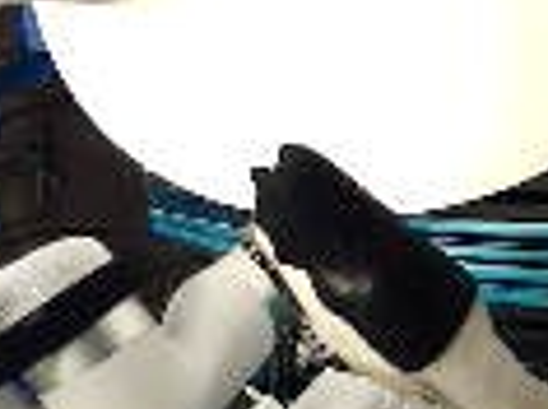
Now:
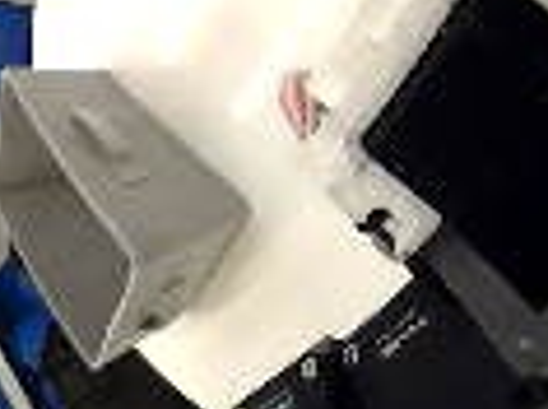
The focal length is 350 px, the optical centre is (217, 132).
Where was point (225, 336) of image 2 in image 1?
[140, 21]
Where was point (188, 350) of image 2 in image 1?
[104, 52]
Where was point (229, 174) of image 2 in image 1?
out of view
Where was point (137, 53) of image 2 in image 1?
out of view
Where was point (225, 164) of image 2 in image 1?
out of view
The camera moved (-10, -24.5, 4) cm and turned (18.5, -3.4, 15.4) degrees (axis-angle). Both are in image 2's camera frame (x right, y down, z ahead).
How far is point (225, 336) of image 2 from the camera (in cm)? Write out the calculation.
Same point in image 1: (140, 21)
Lens distortion: too large to triangulate
Depth ~ 42.9 cm
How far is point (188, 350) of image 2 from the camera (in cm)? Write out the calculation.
Same point in image 1: (104, 52)
Lens distortion: too large to triangulate
Depth ~ 48.4 cm
